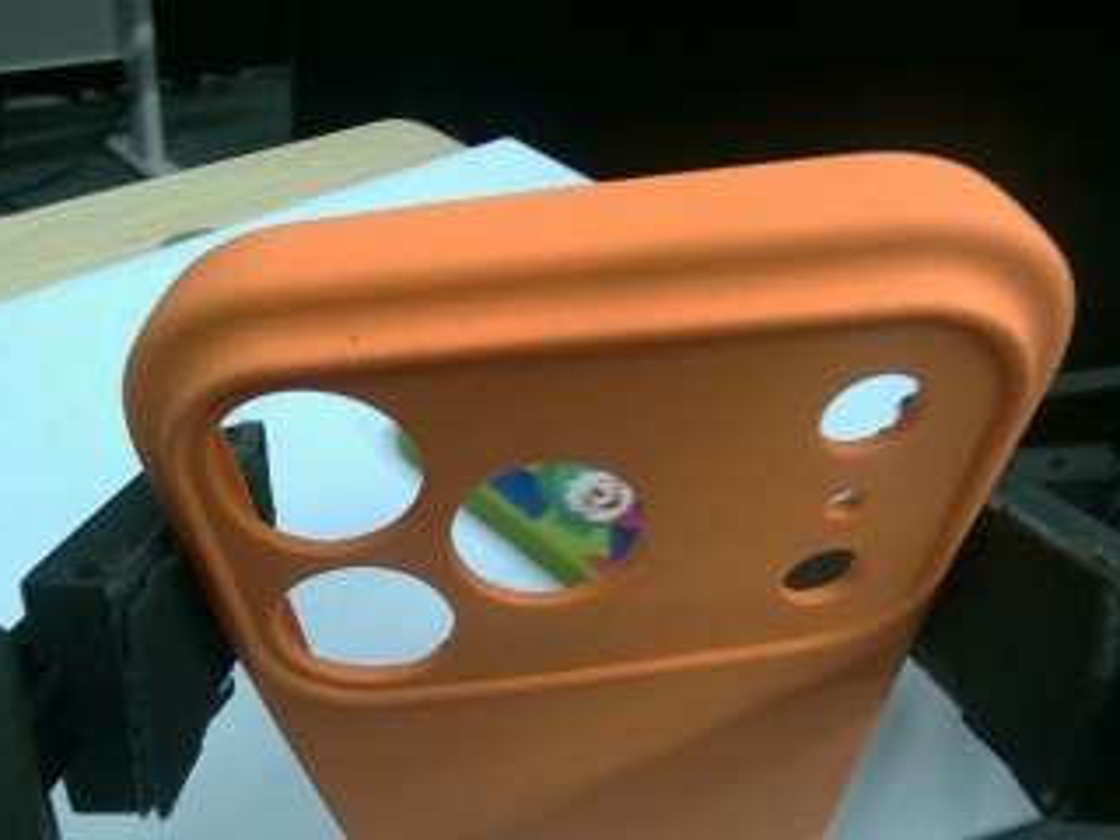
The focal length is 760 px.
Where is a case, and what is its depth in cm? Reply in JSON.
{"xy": [635, 698], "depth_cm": 8.4}
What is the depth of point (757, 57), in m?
0.925
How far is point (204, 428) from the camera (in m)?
0.060
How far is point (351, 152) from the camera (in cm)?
53.6
